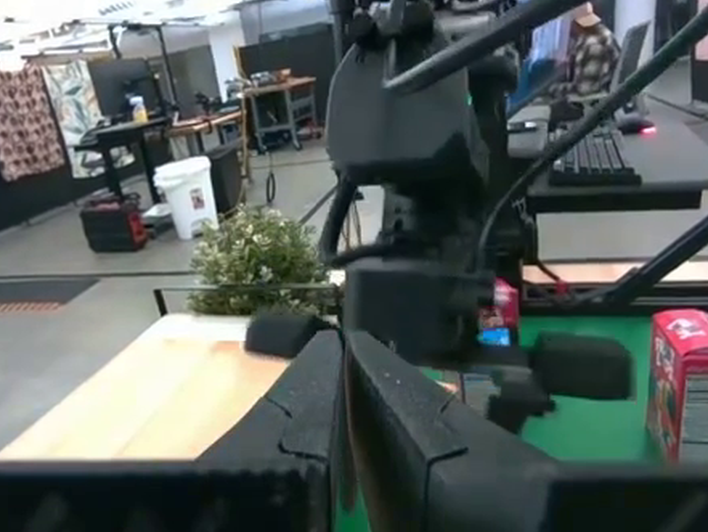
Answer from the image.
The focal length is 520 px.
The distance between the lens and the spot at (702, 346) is 42.2 cm.
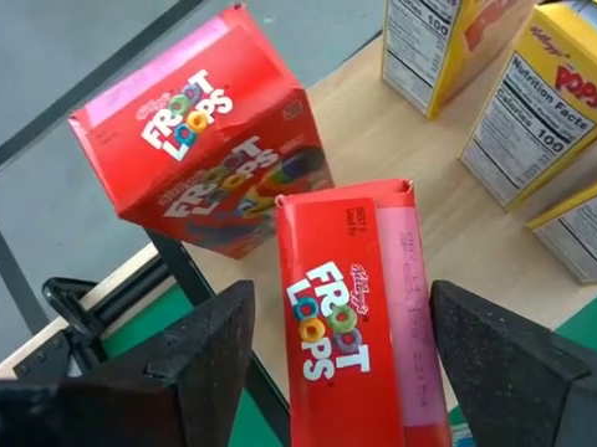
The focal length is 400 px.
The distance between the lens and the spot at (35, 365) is 39.2 cm.
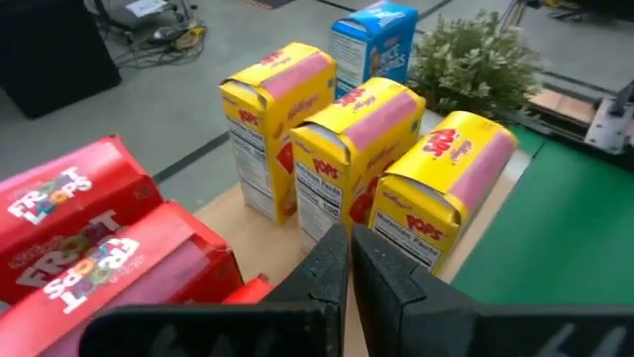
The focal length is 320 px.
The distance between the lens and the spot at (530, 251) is 42.2 cm.
